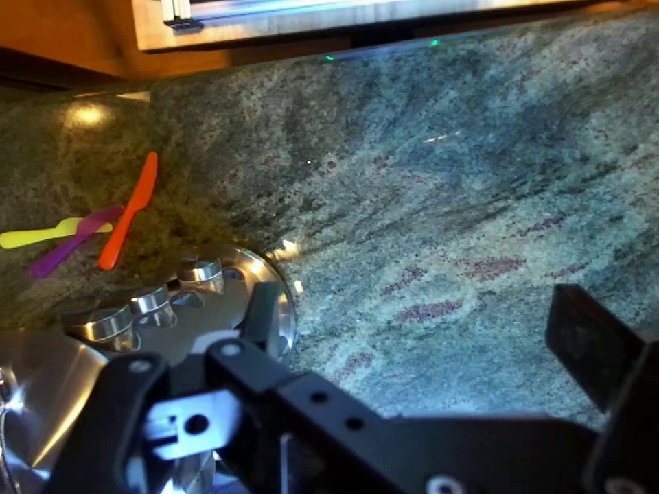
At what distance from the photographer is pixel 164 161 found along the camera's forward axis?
2.072 ft

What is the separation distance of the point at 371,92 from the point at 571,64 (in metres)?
0.210

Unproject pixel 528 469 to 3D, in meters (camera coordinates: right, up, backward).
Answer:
(0.033, -0.037, -0.083)

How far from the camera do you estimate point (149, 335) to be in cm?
37.9

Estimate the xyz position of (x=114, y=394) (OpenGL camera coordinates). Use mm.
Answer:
(-42, -29, -97)

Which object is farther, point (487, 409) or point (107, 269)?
point (107, 269)

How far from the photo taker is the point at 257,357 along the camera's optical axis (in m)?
0.112

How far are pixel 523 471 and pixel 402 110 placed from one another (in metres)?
0.528

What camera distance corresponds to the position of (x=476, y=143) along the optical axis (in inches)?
22.26

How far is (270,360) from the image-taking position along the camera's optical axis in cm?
11.2

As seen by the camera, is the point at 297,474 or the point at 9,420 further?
the point at 9,420

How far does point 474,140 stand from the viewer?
0.565 metres

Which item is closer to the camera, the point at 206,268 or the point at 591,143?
the point at 206,268

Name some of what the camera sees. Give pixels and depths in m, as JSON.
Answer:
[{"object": "desk", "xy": [409, 179], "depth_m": 0.584}]

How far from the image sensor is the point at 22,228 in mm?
683

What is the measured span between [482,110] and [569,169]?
11.4 cm

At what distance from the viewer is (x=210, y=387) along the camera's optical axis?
111 millimetres

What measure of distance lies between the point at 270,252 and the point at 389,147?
0.193 meters
